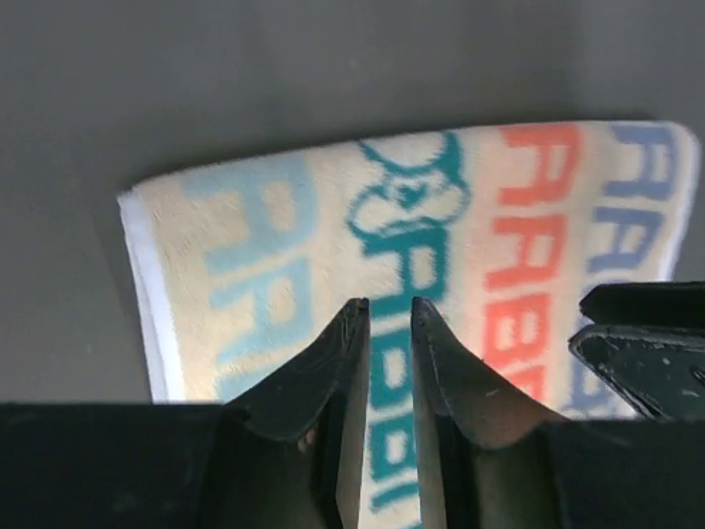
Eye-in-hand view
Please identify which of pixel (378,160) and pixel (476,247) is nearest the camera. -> pixel (378,160)
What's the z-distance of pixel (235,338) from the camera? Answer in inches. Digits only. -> 8.1
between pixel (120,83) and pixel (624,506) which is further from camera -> pixel (120,83)
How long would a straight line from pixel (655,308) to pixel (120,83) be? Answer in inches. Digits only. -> 7.6
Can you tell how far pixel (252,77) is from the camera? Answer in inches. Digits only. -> 7.3
